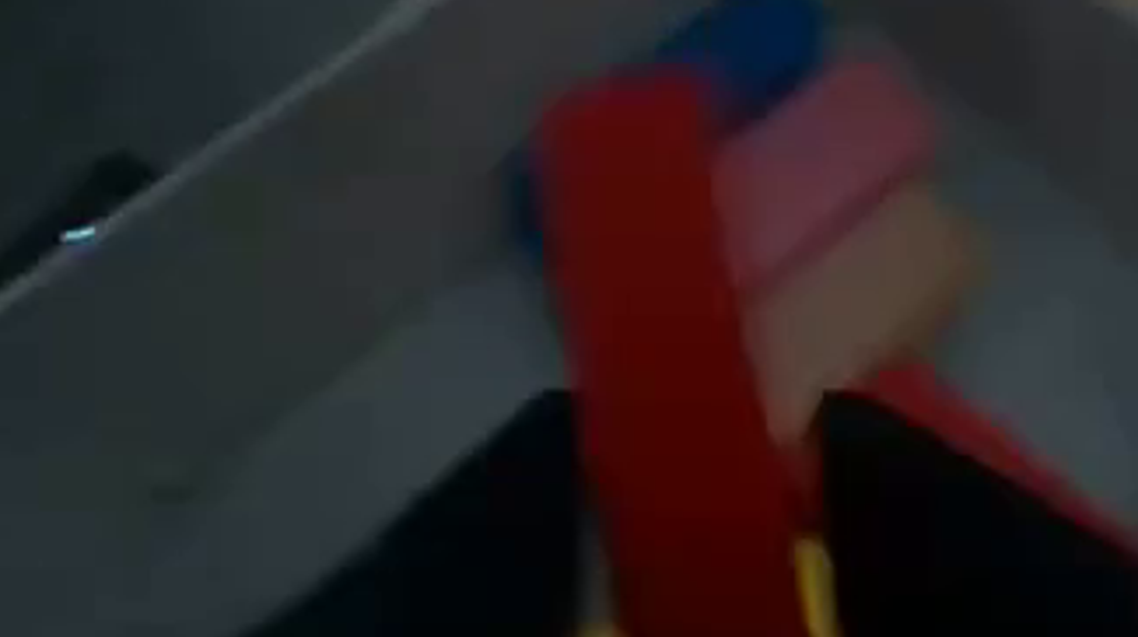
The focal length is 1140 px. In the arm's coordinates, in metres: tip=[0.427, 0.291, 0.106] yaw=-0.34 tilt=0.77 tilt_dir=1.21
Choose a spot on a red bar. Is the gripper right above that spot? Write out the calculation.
Red bar: at (663, 404)
Where the gripper would land: (711, 454)
Gap right in the picture ≈ -0.006 m
Gap up in the picture ≈ 0.000 m
Picture right, in the arm's axes = (cos(yaw), sin(yaw)) = (cos(-0.34), sin(-0.34)) = (0.943, -0.333)
Picture up, in the arm's axes = (-sin(yaw), cos(yaw)) = (0.333, 0.943)
Move = gap right · picture right + gap up · picture up = -0.006 · (0.943, -0.333) + 0.000 · (0.333, 0.943) = (-0.006, 0.002) m
Target = tip + move = (0.427, 0.291) + (-0.006, 0.002) = (0.421, 0.293) m
Distance to move = √((-0.006)² + 0.002²) = 0.006 m
Lined up (within 0.02 m)? 0.006 < 0.02, so yes
